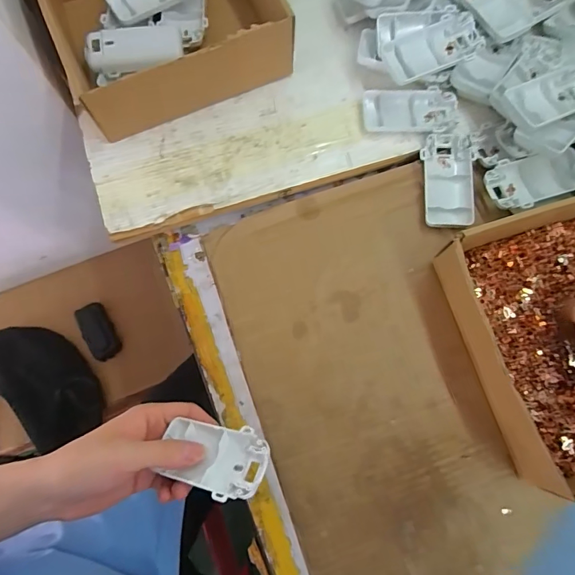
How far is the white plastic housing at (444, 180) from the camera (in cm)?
41.5
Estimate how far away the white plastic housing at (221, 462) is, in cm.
31.8
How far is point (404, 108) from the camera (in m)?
0.42
